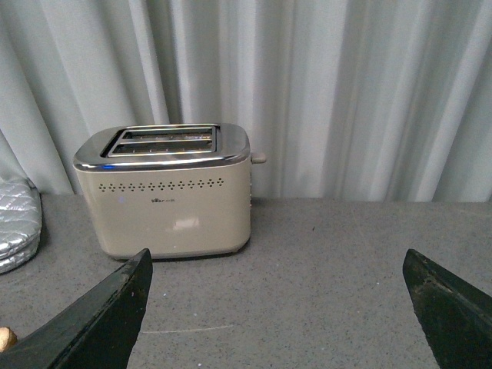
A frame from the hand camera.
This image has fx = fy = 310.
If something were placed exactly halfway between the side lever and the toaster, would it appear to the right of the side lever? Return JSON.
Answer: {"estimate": "no"}
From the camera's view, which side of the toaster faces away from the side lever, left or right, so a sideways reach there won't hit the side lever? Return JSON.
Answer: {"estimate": "left"}
